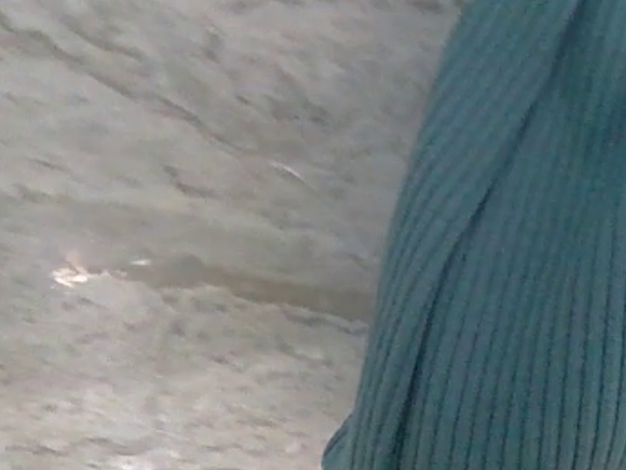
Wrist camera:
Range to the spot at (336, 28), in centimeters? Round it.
I'd estimate 9cm.

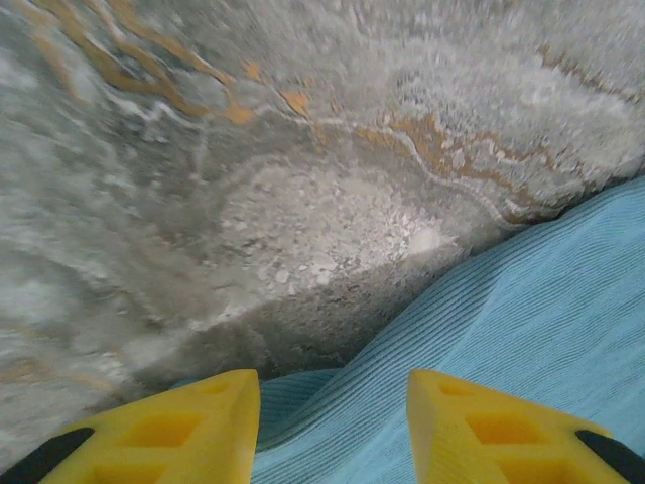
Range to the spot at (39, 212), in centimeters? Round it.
I'd estimate 8cm.

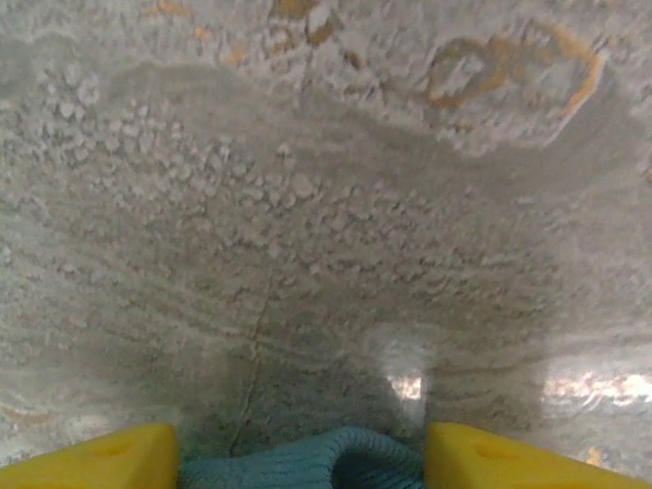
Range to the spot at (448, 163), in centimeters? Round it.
I'd estimate 8cm.

